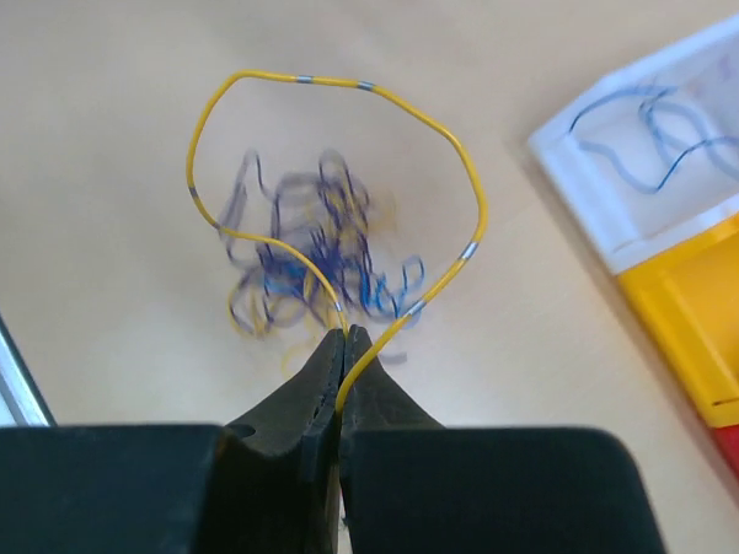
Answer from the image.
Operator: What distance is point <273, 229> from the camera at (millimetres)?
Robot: Point <273, 229> sits 354 mm from the camera.
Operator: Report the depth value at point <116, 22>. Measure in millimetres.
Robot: Point <116, 22> appears at a camera distance of 382 mm.
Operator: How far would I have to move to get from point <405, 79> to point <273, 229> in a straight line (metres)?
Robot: Taking depth into account, point <405, 79> and point <273, 229> are 0.159 m apart.
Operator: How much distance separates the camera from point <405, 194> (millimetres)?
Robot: In camera coordinates, point <405, 194> has a depth of 364 mm.
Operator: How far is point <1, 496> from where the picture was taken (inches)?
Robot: Looking through the camera, point <1, 496> is about 1.2 in away.
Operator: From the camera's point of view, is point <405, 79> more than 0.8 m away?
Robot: no
